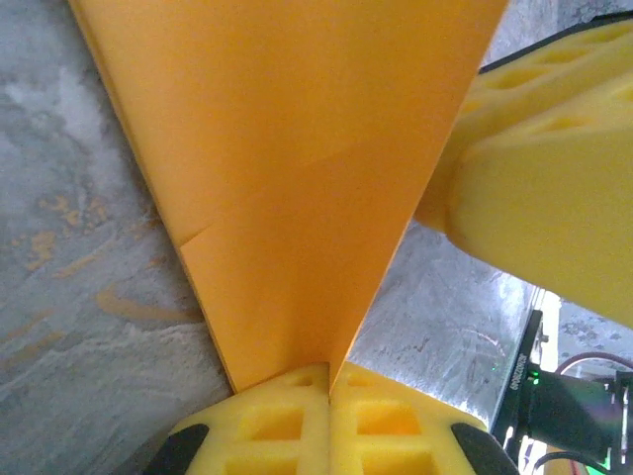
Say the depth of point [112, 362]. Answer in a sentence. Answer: The distance between the lens and point [112, 362] is 0.061 m.
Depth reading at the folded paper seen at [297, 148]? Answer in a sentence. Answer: The camera is separated from the folded paper seen at [297, 148] by 0.067 m.
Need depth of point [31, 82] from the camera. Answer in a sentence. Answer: The distance from the camera to point [31, 82] is 0.049 m.
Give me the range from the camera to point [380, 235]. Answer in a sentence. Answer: The distance between the lens and point [380, 235] is 0.069 m.
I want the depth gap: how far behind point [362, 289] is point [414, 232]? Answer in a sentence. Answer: The difference in camera distance, point [414, 232] minus point [362, 289], is 0.074 m.
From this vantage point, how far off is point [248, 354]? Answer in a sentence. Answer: The depth of point [248, 354] is 0.077 m.
